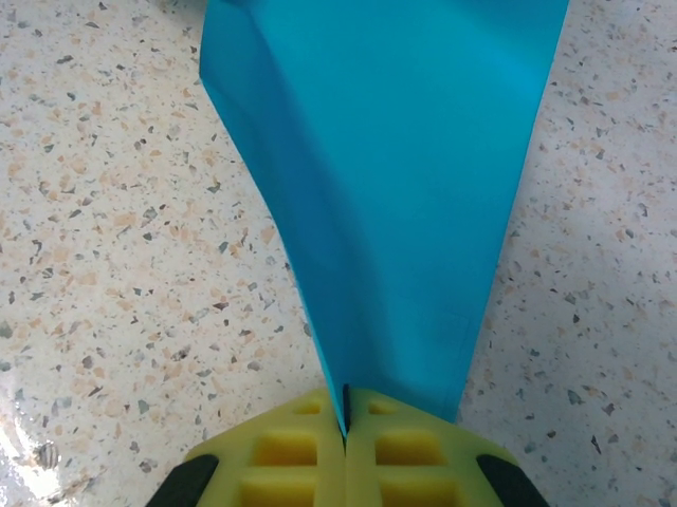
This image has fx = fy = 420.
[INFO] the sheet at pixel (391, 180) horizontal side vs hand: right
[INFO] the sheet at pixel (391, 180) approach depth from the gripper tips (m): 0.044
